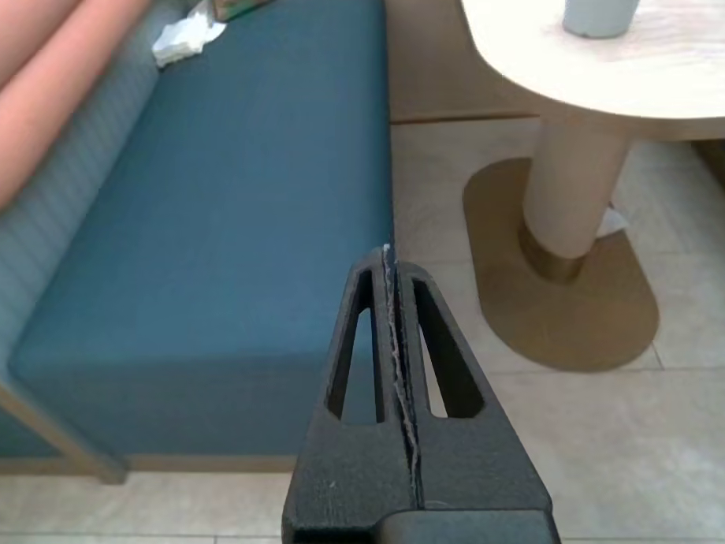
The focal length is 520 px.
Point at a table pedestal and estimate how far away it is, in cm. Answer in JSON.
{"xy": [567, 299], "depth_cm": 112.8}
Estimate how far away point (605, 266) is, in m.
1.176
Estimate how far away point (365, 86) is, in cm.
96.7
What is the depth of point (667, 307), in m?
1.106
